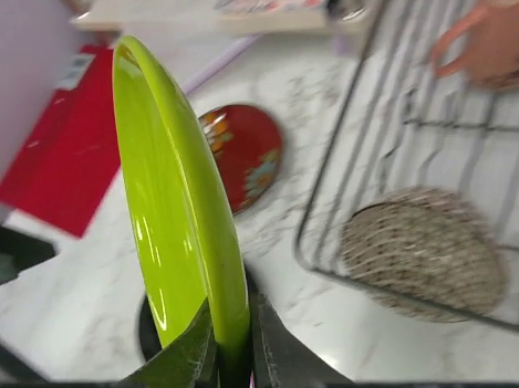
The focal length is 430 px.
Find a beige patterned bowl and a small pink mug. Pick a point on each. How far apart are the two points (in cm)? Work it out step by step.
Beige patterned bowl: pixel (421, 242), depth ≈ 30.3 cm
Small pink mug: pixel (512, 21), depth ≈ 33.0 cm
Difference across the image ≈ 19.0 cm
Depth difference = 33.0 − 30.3 = 2.7 cm
Straight-line distance = √(difference across the image² + depth difference²) = √(19.0² + 2.7²) = 19.2 cm
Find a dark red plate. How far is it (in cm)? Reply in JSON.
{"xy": [244, 137], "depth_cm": 52.0}
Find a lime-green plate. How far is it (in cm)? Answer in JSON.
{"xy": [197, 215], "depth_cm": 10.0}
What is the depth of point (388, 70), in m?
0.475
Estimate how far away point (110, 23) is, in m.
0.646
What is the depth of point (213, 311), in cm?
10.5
